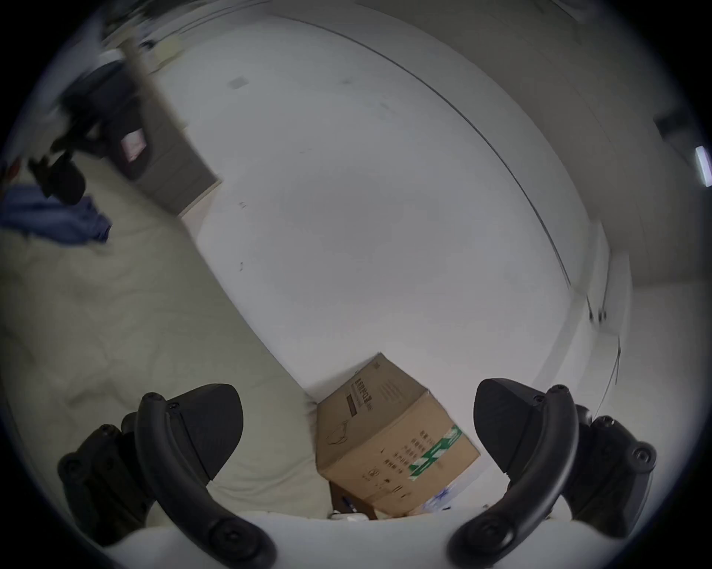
[INFO] the spot at pixel (289,416) depth (from camera): 0.73 m
[INFO] viewer distance to the spot at pixel (467,402): 1.32 m
[INFO] the spot at pixel (522,321) to the spot at pixel (289,401) dist: 1.90 m
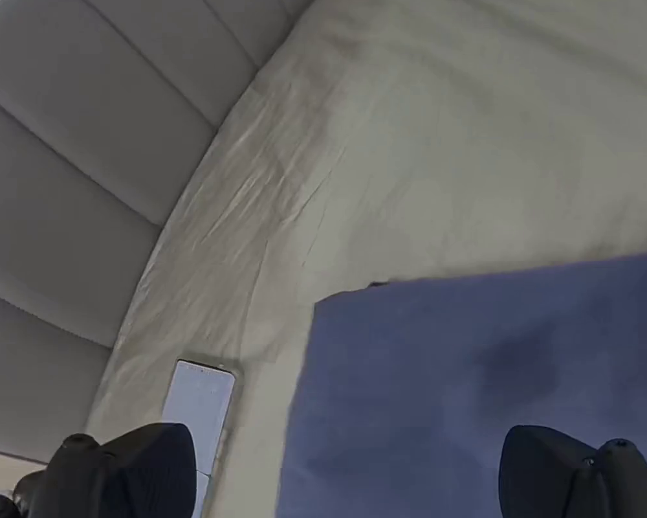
[INFO] the spot at pixel (184,235) depth (from camera): 0.41 m
[INFO] viewer distance to the spot at pixel (474,146): 0.26 m
[INFO] the spot at pixel (481,118) to the spot at pixel (365,340) dist: 0.20 m
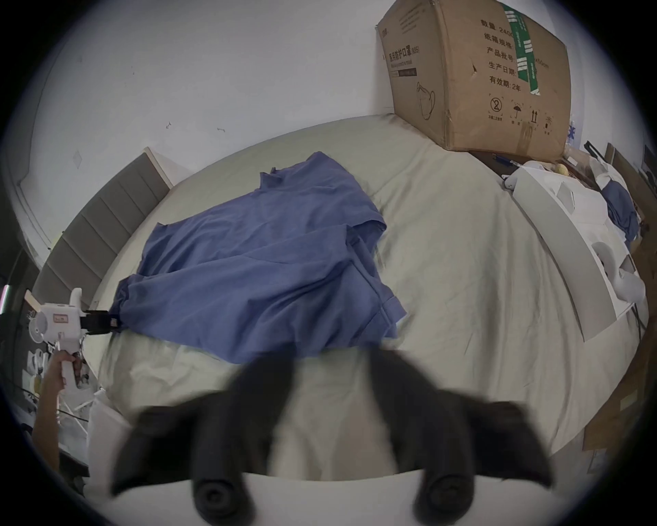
[INFO] the spot at pixel (409,321) depth (from camera): 0.17 m
[INFO] viewer distance to the spot at pixel (459,185): 0.28 m
[INFO] the spot at pixel (416,258) to the spot at pixel (247,100) dist: 1.11 m
